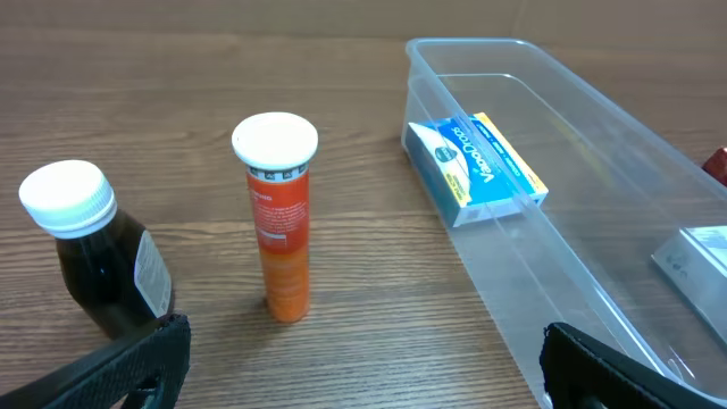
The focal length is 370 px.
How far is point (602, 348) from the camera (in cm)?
7.6
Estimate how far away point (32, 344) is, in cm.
21.3
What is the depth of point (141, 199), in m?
0.298
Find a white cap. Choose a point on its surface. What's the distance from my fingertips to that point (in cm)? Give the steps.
Where the fingertips would meet: at (360, 336), depth ≈ 9.5 cm
White cap: at (66, 192), depth ≈ 14.9 cm
Ahead = object depth − fingertip depth = 14.9 − 9.5 = 5.4 cm
Right of the fingertips ≈ -12.1 cm
Down from the fingertips ≈ -3.9 cm
Straight-line distance = √(ahead² + right² + down²) = √(5.4² + (-12.1)² + (-3.9)²) = 13.8 cm
